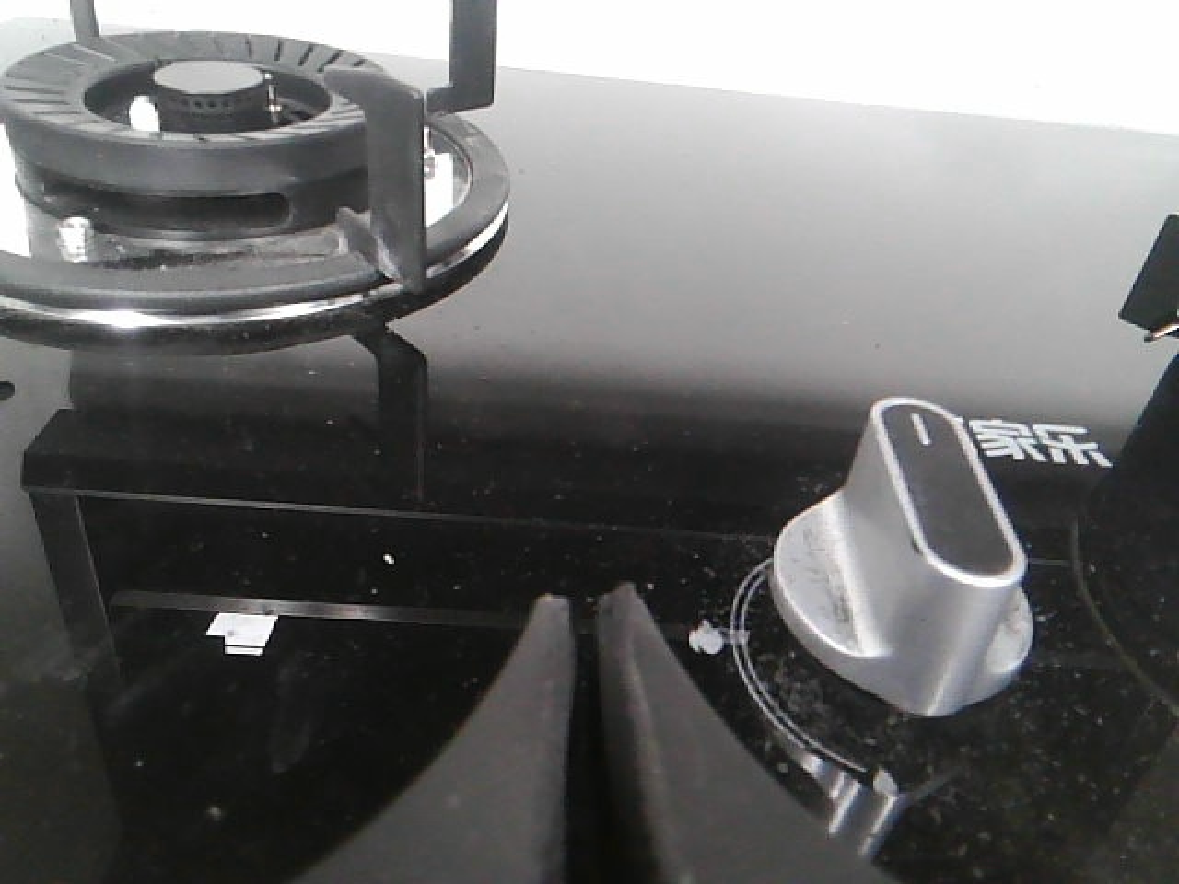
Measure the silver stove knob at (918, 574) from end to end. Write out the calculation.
True size ≈ 4.1 cm
Edges: (845, 677), (988, 478)
Apparent size = √((988 - 845)² + (677 - 478)²) = 245 px
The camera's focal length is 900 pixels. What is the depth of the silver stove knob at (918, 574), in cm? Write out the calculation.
Distance from the camera = focal length · true size / apparent size = 900 · 4.1 / 245 = 15.1 cm
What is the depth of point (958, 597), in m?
0.134
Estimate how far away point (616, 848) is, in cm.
7.4
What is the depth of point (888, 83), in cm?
57.2
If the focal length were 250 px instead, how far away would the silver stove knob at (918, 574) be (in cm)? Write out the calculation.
Distance from the camera = focal length · true size / apparent size = 250 · 4.1 / 245 = 4.2 cm
